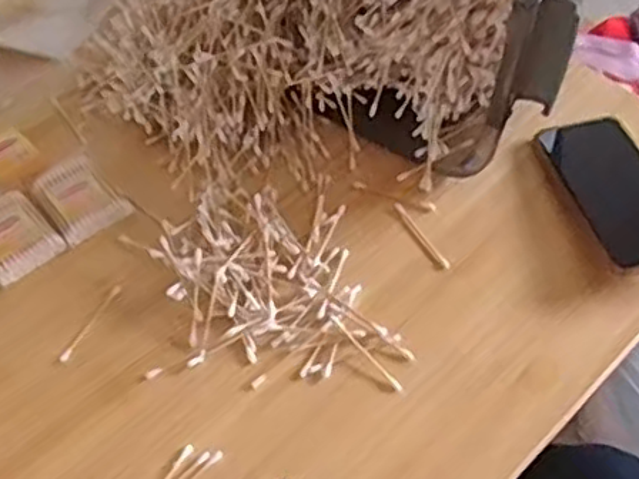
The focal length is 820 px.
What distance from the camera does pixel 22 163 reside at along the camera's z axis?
69.4 centimetres

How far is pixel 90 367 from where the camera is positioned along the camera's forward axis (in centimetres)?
59.6

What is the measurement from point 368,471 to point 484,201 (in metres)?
0.24

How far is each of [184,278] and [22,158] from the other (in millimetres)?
196

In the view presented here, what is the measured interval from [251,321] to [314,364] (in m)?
0.06

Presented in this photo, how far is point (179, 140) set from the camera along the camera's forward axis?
70.2cm

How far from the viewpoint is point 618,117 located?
709 mm

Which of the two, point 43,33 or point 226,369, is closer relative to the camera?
point 226,369

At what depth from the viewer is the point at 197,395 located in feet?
1.91

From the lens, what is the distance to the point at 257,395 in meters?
0.58

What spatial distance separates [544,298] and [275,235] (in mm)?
209

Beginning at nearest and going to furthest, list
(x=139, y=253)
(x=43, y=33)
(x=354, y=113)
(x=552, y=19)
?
1. (x=552, y=19)
2. (x=139, y=253)
3. (x=354, y=113)
4. (x=43, y=33)

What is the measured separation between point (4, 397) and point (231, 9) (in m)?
0.37

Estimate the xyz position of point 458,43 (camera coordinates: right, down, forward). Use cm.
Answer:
(10.7, -15.2, 63.9)

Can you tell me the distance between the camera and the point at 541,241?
0.65 meters

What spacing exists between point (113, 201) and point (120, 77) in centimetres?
12.2

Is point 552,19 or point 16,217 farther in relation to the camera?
point 16,217

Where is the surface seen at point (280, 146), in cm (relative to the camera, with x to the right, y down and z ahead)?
(-3.4, -8.1, 71.5)

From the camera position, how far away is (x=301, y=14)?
0.74 metres

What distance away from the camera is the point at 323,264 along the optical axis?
0.64 meters

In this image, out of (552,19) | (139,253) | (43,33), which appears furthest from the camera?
(43,33)

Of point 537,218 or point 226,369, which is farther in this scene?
point 537,218

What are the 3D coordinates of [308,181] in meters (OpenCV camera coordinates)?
(-0.009, -0.049, 0.694)
